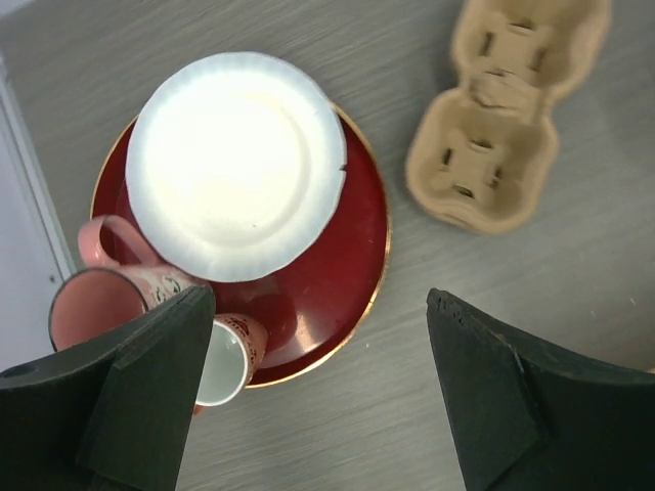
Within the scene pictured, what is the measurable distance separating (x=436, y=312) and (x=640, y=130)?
1.127ft

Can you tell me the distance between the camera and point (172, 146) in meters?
0.383

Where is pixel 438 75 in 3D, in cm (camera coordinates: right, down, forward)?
(10.4, -16.3, 37.9)

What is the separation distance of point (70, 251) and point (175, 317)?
1.335ft

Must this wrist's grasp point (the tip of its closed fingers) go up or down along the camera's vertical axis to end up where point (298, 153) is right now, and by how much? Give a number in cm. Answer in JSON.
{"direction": "up", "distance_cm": 10.4}

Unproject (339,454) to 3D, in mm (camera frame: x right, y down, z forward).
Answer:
(11, 202, 390)

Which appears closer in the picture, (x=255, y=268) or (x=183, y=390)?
(x=183, y=390)

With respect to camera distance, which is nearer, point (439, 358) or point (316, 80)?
point (439, 358)

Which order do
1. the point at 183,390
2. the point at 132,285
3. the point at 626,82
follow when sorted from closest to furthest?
the point at 183,390 → the point at 132,285 → the point at 626,82

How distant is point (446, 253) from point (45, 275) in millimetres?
442

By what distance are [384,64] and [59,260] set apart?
40.7 centimetres

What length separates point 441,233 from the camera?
37.7 centimetres

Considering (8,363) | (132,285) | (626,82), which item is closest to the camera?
(132,285)

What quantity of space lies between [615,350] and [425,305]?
0.170m

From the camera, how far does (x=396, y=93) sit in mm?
385

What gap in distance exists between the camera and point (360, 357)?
388 millimetres

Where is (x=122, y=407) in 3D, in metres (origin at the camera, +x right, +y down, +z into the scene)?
(-0.043, 0.033, 0.083)

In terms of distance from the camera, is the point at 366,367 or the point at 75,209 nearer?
the point at 366,367

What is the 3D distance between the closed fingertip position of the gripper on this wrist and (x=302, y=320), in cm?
24.8

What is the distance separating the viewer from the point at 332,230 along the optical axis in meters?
0.384

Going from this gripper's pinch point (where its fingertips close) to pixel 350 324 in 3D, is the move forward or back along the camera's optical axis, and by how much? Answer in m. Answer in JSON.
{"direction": "forward", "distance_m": 0.222}

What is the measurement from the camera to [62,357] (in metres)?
0.084

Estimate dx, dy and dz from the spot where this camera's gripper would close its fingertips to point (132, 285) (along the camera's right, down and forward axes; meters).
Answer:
(-0.141, 0.010, 0.146)

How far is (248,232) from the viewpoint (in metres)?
0.378

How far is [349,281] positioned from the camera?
0.381m

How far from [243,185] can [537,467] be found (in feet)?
1.147

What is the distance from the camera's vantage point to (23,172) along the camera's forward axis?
0.458 m
